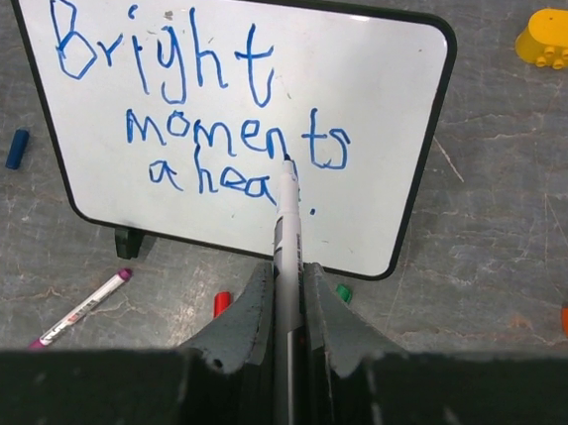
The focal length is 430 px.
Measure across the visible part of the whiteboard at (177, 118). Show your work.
Physical size ≈ 29.6 cm
Edges: (42, 102), (427, 150)
Size in the image = sqrt((427 - 42)^2 + (150 - 102)^2) = 388 px
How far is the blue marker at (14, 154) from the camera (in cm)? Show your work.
Physical size ≈ 4.4 cm
Edges: (10, 169), (23, 129)
Size in the image = sqrt((23 - 10)^2 + (169 - 129)^2) = 42 px
Distance from the camera = focal length * physical size / size in the image = 430 * 4.4 / 42 = 45.0 cm
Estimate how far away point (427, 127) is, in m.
0.278
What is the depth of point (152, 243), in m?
0.413
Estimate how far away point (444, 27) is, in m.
0.245
